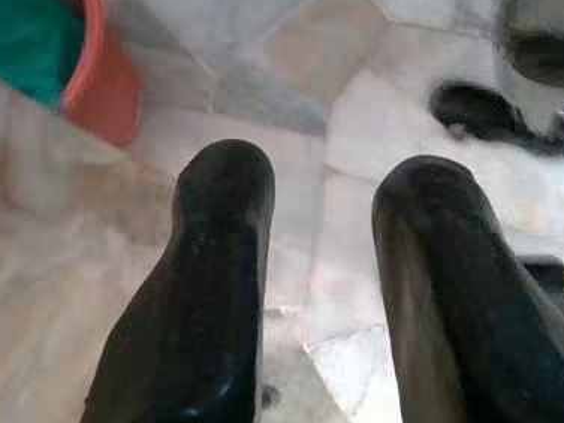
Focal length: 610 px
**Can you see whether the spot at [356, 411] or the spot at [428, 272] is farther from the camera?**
the spot at [356, 411]

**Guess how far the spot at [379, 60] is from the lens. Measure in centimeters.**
85.1 cm

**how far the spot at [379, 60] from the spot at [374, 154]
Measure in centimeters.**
13.9 cm

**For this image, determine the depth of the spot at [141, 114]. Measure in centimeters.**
87.8 cm

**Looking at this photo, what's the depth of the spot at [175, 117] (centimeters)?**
87.7 cm

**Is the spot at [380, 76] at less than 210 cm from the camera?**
yes

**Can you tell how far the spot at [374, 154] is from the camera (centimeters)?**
83.3 cm

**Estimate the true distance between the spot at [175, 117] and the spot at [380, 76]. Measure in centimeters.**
30.2 cm

